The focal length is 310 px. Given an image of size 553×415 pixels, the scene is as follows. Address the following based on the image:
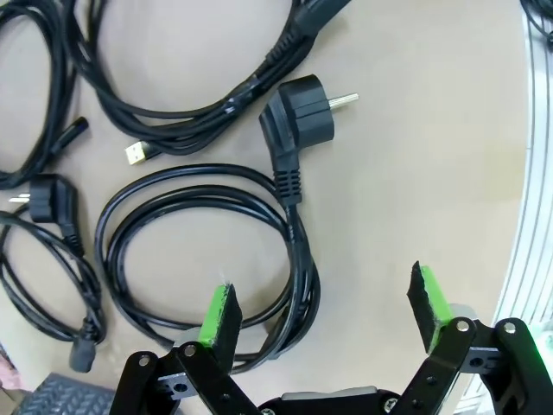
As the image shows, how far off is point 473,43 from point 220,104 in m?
0.17

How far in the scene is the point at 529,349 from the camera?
70 mm

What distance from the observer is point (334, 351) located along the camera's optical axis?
0.24 meters

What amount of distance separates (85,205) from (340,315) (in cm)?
21.3

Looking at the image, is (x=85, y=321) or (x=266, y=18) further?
(x=85, y=321)

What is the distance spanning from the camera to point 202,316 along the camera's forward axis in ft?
0.77

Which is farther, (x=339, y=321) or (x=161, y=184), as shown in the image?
(x=339, y=321)

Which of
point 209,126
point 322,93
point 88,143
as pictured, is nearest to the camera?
point 322,93

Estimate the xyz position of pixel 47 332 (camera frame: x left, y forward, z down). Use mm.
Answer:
(252, 259, 131)

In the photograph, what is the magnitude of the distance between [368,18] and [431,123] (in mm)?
77

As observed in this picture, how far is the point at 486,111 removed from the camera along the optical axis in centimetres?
17.1

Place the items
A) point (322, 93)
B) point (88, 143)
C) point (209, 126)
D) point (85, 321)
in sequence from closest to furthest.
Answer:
point (322, 93), point (209, 126), point (88, 143), point (85, 321)

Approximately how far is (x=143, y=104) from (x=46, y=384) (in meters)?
0.36

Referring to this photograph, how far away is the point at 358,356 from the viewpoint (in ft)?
0.79

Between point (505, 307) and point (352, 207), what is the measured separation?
0.39 meters

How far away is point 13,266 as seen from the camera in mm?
238

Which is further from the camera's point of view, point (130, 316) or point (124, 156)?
point (130, 316)

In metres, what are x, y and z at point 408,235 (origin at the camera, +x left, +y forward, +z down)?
(-0.090, 0.203, 0.016)

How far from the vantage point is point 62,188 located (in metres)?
0.19

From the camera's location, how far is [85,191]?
206 millimetres

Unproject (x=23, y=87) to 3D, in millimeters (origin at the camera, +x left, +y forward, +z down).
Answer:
(207, 180, -101)

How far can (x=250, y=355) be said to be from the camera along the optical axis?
21.1 centimetres
